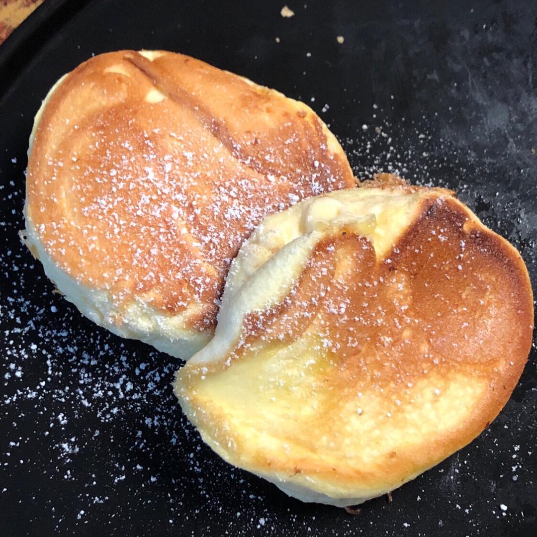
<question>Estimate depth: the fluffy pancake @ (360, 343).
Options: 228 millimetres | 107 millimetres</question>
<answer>228 millimetres</answer>
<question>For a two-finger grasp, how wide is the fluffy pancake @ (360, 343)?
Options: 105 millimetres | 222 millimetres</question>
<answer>105 millimetres</answer>
